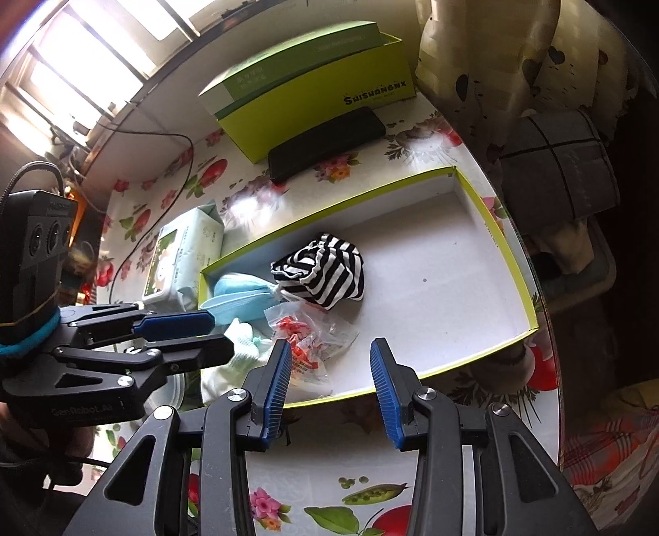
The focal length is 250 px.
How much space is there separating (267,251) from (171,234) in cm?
13.2

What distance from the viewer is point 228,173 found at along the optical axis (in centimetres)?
37.4

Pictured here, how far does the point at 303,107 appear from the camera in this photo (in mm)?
284

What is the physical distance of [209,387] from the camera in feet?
0.594

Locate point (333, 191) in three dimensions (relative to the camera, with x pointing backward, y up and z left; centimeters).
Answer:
(-27.1, 9.9, -0.5)

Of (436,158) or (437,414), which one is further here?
(436,158)

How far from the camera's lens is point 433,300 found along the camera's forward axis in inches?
7.42

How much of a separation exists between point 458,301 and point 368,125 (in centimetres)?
24.0

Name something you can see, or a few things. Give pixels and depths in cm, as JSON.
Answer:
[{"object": "black case", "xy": [325, 144], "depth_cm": 29.2}, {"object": "blue face mask", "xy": [239, 297], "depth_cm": 22.5}, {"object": "black-and-white striped cloth", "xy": [325, 272], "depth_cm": 19.2}, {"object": "white sock", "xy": [243, 351], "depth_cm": 19.2}, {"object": "lime box", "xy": [313, 95], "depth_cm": 27.0}]

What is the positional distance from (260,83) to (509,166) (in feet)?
1.439

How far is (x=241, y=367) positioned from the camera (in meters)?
0.190

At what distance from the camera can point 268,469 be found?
0.621ft

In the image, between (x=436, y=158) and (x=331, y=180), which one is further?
(x=331, y=180)

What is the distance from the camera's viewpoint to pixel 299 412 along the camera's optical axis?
201 mm

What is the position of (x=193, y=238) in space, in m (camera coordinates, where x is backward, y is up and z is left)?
(-0.255, 0.047, 0.153)

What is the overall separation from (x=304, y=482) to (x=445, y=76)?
1.643 ft

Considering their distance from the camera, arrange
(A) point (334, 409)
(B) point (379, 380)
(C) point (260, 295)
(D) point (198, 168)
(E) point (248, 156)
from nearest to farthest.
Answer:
(B) point (379, 380) < (A) point (334, 409) < (C) point (260, 295) < (E) point (248, 156) < (D) point (198, 168)

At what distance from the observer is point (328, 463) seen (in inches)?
6.89
